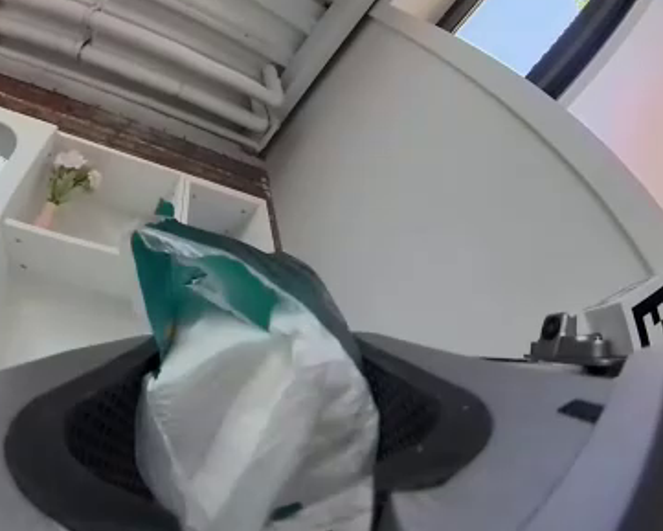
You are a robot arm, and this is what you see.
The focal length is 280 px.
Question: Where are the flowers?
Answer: On a white shelf

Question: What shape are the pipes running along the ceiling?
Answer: Long and cylindrical

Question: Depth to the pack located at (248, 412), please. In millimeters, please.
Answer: About 87 millimetres.

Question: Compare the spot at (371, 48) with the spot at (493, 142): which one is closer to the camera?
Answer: The spot at (493, 142).

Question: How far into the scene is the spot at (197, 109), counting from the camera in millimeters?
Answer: About 1091 millimetres.

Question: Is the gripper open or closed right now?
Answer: Can't tell from this view

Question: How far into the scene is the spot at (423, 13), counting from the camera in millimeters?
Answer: About 1051 millimetres.

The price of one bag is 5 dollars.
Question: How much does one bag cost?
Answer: One bag costs 5 dollars.

